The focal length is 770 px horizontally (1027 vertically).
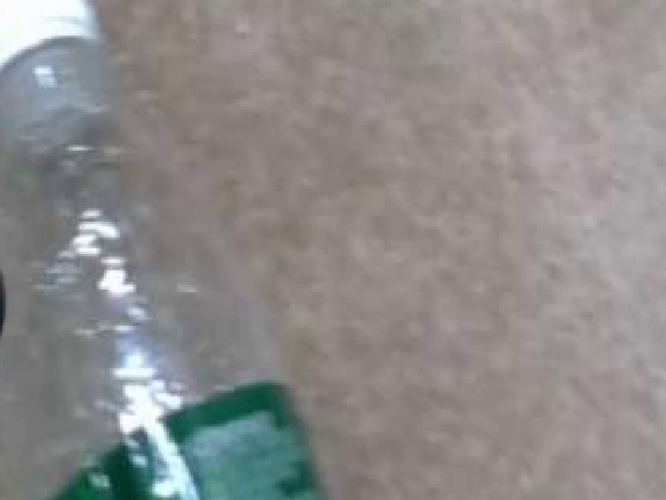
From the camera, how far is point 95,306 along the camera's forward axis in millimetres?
154

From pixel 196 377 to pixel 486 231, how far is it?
152 mm

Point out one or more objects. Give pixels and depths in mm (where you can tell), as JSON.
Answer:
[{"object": "clear green-labelled bottle", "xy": [177, 467]}, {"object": "carpet", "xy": [540, 29], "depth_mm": 326}]

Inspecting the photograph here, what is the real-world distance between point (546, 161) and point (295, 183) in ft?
0.348

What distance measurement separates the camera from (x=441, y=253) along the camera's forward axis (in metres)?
0.265

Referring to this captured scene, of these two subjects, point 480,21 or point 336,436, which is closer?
point 336,436

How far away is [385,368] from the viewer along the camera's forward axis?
0.794ft

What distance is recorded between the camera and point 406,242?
26.1cm

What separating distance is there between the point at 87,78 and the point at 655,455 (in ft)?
0.703

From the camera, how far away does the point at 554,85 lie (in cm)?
31.7

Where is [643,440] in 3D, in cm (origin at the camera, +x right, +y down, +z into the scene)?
(10.8, 5.0, 27.7)

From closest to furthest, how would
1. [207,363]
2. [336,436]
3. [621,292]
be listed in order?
[207,363] < [336,436] < [621,292]

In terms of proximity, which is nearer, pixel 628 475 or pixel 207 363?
pixel 207 363

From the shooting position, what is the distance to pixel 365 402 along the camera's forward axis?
0.235m

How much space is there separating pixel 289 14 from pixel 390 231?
69 millimetres

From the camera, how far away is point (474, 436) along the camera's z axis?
0.811 feet

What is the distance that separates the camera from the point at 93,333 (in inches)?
5.98

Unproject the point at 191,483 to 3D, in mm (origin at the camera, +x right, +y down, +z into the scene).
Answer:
(-26, 32, 140)
